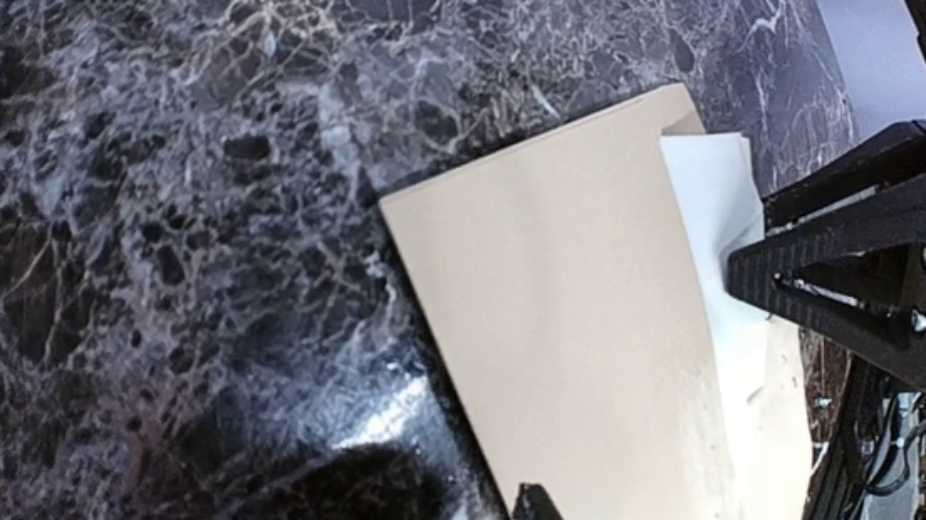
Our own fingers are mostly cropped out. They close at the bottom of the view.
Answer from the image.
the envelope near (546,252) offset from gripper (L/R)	Right by 1.7 cm.
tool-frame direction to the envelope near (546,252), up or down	Up.
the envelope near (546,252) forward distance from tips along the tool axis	4.7 cm.
